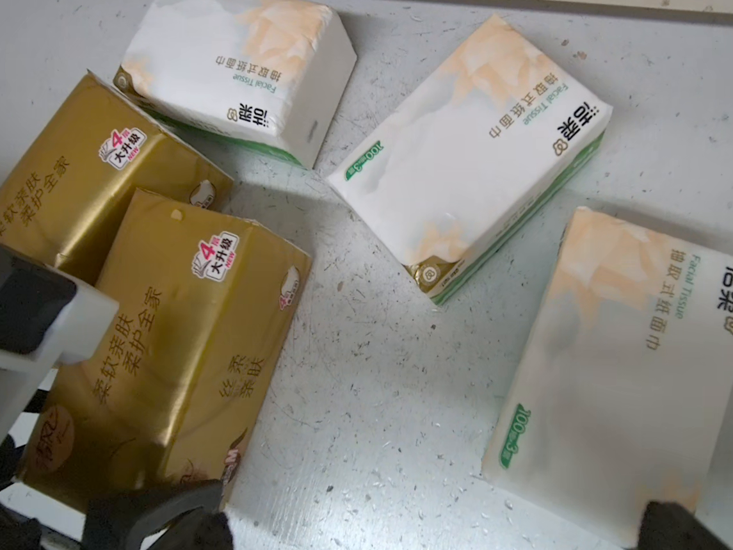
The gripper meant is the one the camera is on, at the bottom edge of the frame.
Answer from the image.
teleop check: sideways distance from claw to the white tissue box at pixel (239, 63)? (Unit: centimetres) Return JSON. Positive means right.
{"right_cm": -12.2}
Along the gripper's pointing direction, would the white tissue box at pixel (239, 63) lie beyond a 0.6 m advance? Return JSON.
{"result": false}
